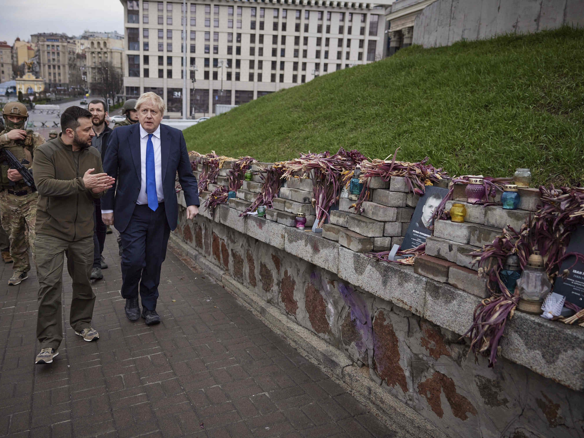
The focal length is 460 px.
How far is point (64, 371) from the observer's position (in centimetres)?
385

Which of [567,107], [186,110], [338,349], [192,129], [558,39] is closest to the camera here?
[338,349]

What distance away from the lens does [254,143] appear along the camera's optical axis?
30.6ft

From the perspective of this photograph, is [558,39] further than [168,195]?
Yes

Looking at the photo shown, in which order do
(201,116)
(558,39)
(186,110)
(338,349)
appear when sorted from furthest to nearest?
1. (201,116)
2. (186,110)
3. (558,39)
4. (338,349)

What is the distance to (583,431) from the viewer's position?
87.0 inches

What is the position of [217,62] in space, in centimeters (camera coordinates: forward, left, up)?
(7961, 1310, 2735)

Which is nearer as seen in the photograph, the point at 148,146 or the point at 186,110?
the point at 148,146

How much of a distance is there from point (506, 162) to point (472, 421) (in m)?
2.43

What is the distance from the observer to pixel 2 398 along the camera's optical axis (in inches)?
135

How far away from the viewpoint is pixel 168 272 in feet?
22.3

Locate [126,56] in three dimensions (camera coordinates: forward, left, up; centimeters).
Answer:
(7626, 2783, 2732)

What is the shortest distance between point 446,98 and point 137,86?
7930cm

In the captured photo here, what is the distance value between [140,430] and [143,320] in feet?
6.49

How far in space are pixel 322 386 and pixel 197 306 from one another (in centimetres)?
222

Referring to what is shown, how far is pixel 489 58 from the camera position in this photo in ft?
24.6

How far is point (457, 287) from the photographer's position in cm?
274

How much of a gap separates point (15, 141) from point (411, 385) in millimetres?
5749

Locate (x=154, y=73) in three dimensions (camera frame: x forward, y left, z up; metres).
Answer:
(77.62, 23.47, 24.87)

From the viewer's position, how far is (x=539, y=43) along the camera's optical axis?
757cm

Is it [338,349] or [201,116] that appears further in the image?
[201,116]

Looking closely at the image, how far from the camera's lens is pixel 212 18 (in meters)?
78.0

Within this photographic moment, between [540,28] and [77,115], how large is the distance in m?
8.04
